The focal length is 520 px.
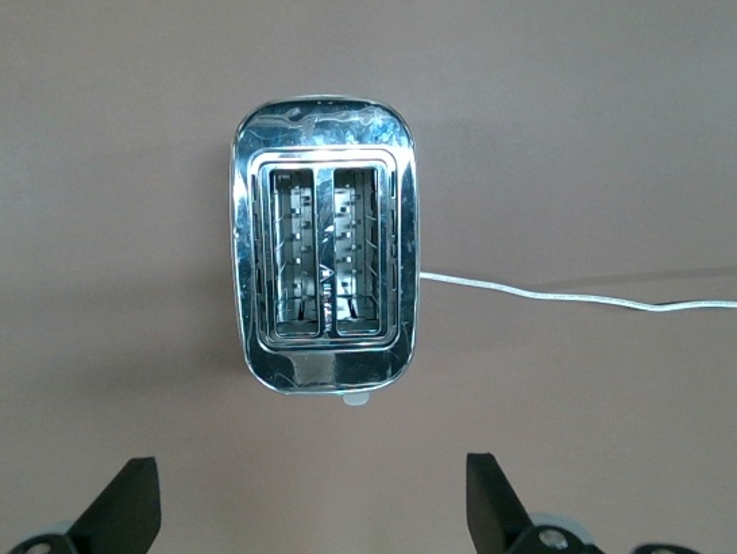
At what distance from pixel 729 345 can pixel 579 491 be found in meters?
0.267

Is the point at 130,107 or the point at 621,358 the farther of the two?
the point at 621,358

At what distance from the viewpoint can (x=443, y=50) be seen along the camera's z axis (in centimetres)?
58.6

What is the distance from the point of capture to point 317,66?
1.887 feet

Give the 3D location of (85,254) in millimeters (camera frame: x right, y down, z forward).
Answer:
(-324, -26, 583)

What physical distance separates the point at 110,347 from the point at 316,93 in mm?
380

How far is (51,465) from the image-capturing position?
62.0cm

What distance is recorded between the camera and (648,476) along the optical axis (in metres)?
0.699

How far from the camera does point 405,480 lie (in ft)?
2.189

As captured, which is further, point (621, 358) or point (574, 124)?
point (621, 358)

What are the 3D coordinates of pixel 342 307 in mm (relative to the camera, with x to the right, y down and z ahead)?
(-24, 27, 460)

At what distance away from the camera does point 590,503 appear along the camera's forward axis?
0.698 m

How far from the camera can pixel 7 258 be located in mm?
575

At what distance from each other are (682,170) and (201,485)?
2.297 feet

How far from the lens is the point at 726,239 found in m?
0.655

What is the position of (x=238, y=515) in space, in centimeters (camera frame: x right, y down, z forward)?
(-16.5, 30.2, 65.4)

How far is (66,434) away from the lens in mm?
615

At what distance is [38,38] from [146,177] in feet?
0.600

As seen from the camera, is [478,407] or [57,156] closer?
[57,156]

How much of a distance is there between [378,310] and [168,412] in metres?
0.332

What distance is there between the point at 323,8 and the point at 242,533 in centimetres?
63.7
